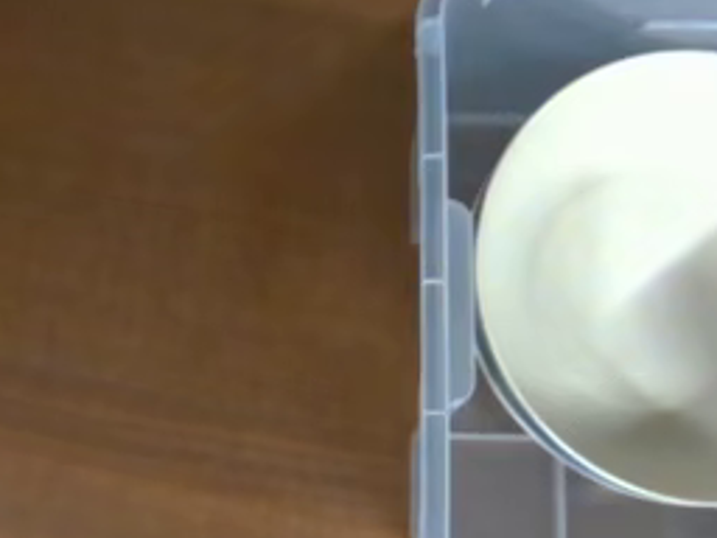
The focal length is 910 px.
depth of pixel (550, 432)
Roughly 405 mm from the viewpoint.

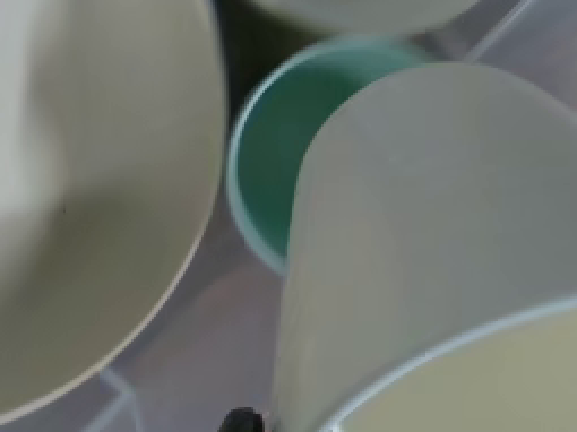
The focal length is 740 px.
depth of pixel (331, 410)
Roughly 79 mm from the viewpoint.

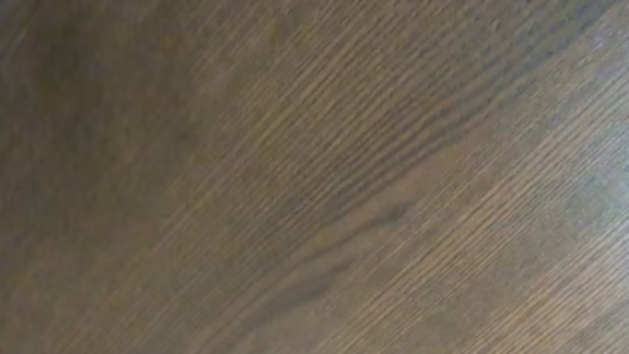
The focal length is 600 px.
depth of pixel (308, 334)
Roughly 282 mm from the viewpoint.

